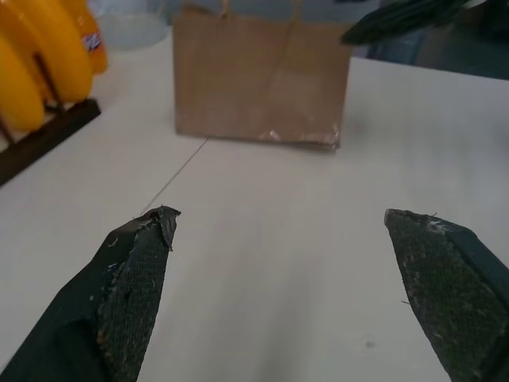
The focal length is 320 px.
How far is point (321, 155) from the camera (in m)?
0.362
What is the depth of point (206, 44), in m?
0.349
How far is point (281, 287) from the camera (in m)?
0.245
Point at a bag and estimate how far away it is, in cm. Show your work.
Position in the image: (257, 79)
Opposite edges: (174, 61), (347, 77)
Size in pixels = sqrt((347 - 174)^2 + (77 - 61)^2) = 174 px
True size: about 19.6 cm
Distance from the camera = focal length * true size / size in pixels = 320 * 19.6 / 174 = 36.0 cm
